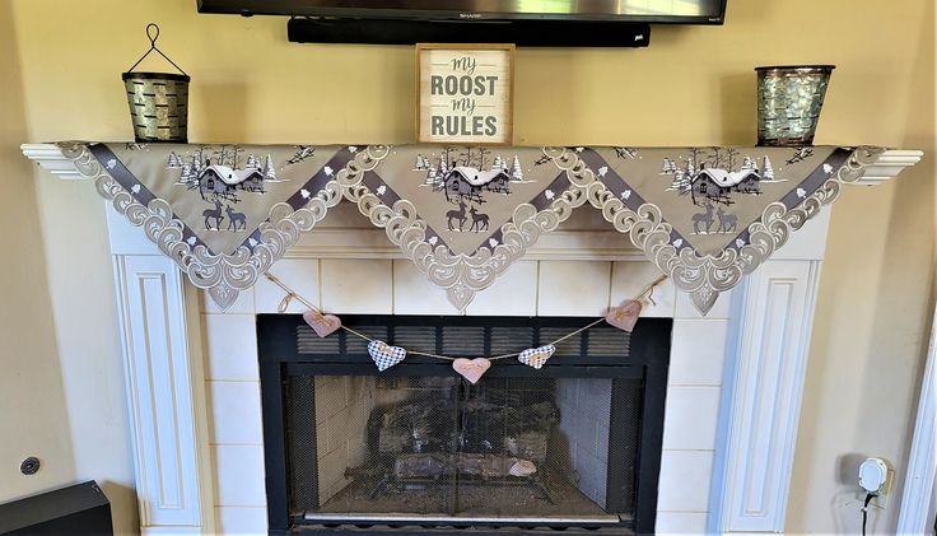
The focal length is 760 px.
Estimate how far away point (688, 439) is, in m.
2.018
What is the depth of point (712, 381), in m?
1.976
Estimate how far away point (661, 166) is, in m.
1.596
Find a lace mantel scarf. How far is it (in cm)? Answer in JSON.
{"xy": [472, 206], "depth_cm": 159.0}
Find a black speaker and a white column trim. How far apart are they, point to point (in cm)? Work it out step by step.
Black speaker: pixel (467, 32), depth ≈ 176.2 cm
White column trim: pixel (162, 387), depth ≈ 191.3 cm
Offset across the image ≈ 114.8 cm
Depth offset = 191.3 − 176.2 = 15.1 cm
Straight-line distance = √(offset across the image² + depth offset²) = √(114.8² + 15.1²) = 115.8 cm
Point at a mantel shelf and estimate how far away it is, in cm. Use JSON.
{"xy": [872, 176], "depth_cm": 170.2}
